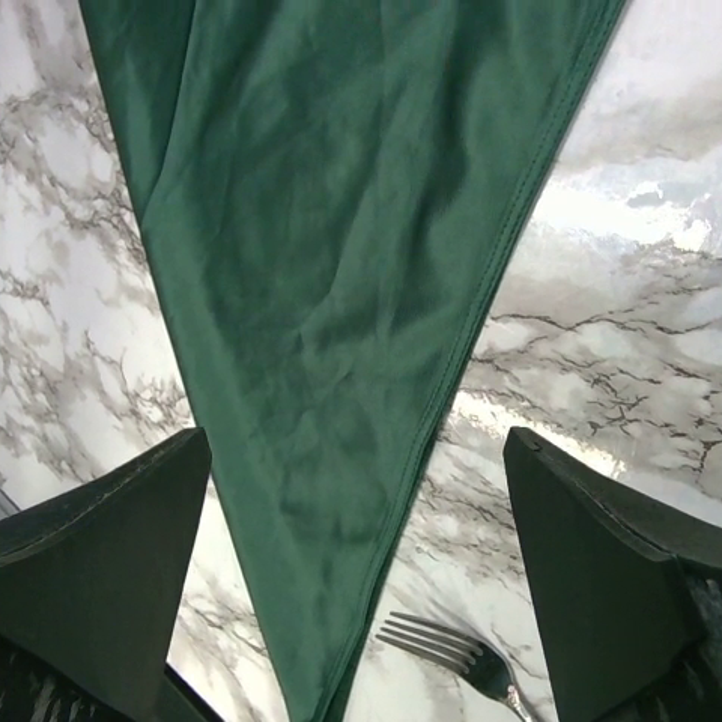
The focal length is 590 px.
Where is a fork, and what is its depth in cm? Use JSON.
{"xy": [429, 640], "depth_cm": 30.3}
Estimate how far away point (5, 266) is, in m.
0.542
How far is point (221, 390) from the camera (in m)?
0.370
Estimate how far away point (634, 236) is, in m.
0.224
